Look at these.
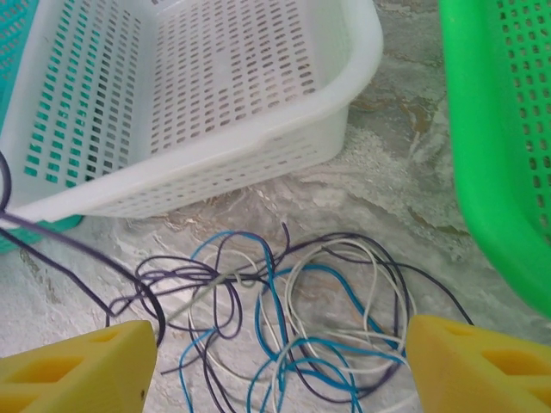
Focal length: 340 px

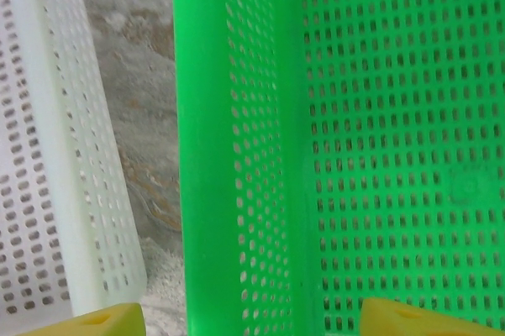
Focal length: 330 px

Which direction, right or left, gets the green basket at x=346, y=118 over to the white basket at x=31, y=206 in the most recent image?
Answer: Left.
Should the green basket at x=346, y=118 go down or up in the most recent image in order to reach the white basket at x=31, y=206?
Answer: Down.
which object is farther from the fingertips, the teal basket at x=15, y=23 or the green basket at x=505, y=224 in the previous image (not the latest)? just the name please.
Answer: The teal basket.
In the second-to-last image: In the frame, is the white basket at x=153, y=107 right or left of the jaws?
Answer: Left.
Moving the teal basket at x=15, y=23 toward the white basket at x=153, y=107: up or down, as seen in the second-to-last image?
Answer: Down.
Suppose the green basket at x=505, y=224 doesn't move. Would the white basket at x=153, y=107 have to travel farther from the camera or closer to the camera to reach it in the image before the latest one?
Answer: Closer.
